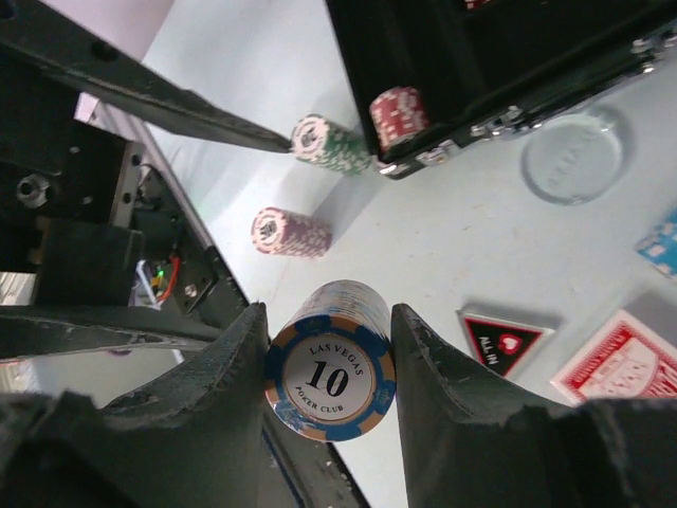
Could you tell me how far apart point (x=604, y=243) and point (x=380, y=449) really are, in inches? I get 11.2 inches.
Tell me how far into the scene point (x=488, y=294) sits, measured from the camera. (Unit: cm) 34.5 centimetres or so.
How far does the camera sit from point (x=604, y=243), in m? It's about 0.303 metres away.
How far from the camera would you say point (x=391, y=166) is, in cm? It's about 35.6 centimetres away.
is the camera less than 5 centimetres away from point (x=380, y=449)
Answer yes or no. No
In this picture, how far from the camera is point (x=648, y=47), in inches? 10.6 inches, roughly.
